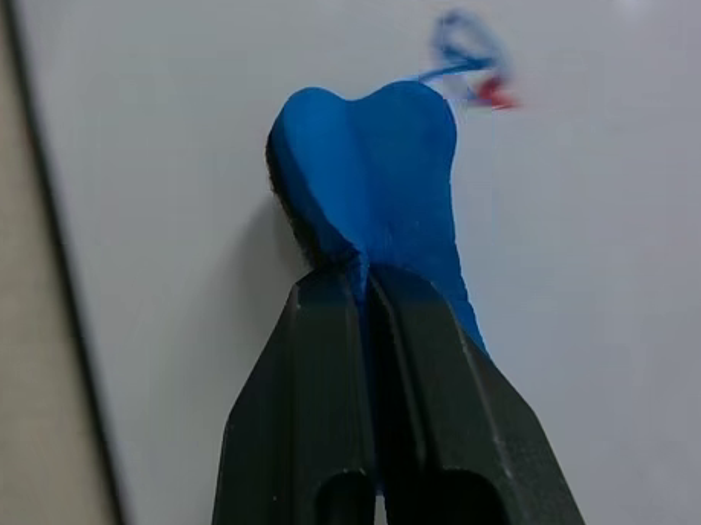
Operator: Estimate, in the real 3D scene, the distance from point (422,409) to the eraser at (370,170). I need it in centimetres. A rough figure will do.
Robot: 6
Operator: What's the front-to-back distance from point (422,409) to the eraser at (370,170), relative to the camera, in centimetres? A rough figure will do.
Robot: 5
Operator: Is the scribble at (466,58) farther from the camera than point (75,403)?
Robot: no
